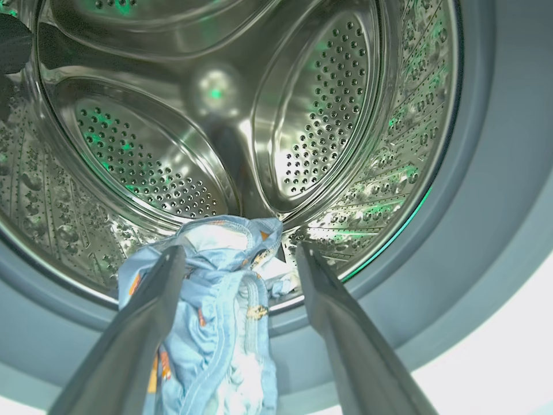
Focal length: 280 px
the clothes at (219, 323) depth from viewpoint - 18.3 centimetres
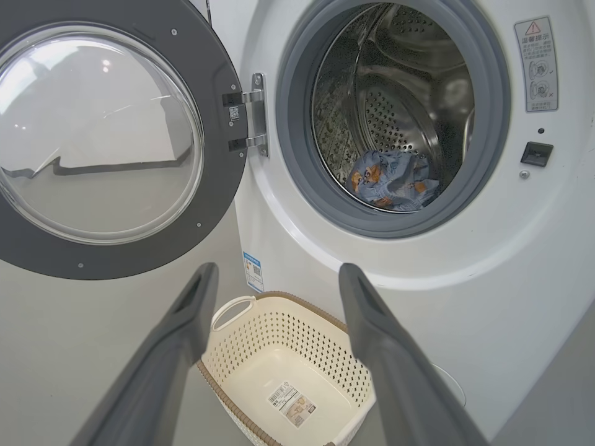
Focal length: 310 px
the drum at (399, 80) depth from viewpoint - 68.4 centimetres
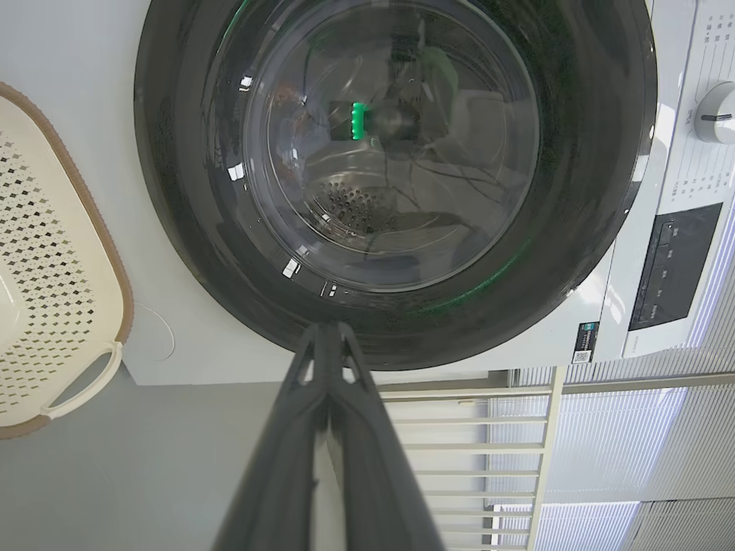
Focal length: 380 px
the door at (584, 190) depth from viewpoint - 33.8 centimetres
